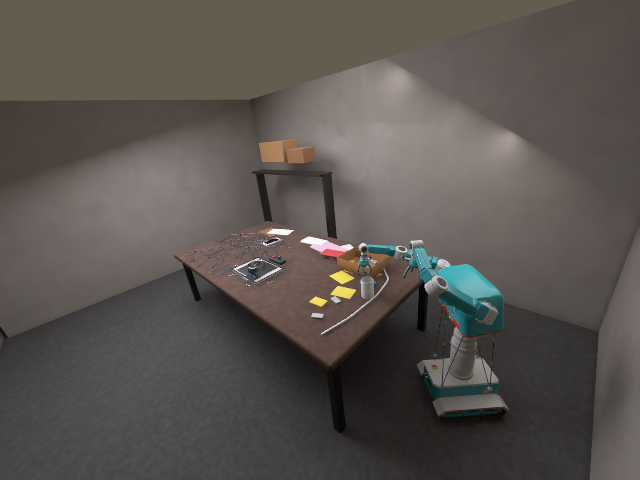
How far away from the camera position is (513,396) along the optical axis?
2.015 meters

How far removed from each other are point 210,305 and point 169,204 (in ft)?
6.449

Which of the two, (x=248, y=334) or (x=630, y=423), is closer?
(x=630, y=423)

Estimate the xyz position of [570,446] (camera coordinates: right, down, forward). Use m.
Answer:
(1.599, 1.318, 1.684)

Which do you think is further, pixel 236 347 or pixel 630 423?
pixel 236 347

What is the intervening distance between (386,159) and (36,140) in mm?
4317

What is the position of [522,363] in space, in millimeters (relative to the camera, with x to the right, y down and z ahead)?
(1740, 1061, 2267)

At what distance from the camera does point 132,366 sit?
8.865ft

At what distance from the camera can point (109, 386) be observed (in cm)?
249.9

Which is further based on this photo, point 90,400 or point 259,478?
point 90,400

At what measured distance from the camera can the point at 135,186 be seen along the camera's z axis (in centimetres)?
400.1

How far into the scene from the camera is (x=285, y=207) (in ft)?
17.624

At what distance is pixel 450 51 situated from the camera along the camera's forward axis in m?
2.557

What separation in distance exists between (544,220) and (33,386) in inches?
204.69

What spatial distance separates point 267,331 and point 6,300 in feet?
10.997

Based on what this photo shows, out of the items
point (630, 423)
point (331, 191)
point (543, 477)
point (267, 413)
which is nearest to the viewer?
point (630, 423)

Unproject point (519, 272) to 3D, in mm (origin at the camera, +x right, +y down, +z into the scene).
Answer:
(2108, 343, 2789)

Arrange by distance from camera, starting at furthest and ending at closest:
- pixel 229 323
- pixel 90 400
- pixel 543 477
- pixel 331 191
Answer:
pixel 331 191 → pixel 229 323 → pixel 90 400 → pixel 543 477

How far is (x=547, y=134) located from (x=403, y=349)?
2295 millimetres

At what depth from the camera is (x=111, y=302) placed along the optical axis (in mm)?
3913

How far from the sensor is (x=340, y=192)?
4.181 m

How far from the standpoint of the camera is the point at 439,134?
113.30 inches

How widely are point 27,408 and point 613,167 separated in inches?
211.15
